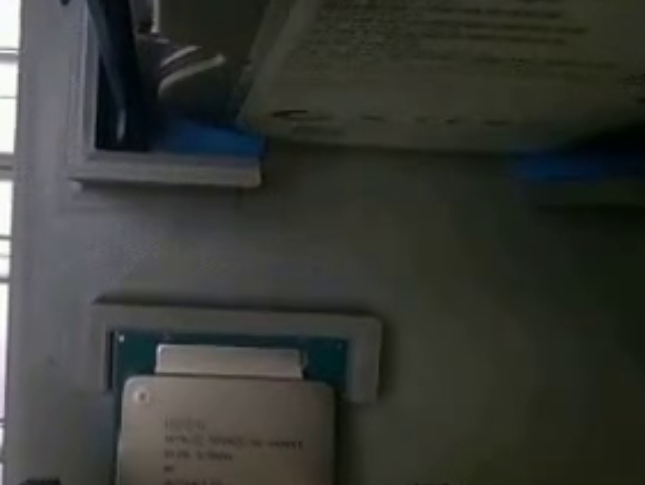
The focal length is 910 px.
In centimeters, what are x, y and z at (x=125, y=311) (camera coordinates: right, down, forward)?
(-3.9, 1.4, 17.4)

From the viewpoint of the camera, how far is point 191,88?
4.95 inches

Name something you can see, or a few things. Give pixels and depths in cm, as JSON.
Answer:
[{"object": "cpu", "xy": [226, 467], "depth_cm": 17.4}]

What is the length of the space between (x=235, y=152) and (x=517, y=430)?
3.35 inches

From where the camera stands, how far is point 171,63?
0.376ft

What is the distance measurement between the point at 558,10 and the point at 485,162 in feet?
0.364

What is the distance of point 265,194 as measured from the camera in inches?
7.34

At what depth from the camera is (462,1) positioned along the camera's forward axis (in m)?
0.082

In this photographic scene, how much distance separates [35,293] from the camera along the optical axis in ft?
0.589

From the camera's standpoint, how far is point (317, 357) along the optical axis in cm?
18.0

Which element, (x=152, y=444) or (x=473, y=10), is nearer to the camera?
(x=473, y=10)

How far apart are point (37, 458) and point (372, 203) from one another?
0.087m

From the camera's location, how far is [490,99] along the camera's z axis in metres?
0.129

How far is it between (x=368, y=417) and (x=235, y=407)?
1.23 inches

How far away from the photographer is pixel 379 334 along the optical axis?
0.182 m

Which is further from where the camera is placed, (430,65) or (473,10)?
(430,65)

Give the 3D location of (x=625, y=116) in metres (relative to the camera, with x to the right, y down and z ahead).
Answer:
(0.043, -0.018, 0.142)

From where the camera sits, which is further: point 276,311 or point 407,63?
point 276,311
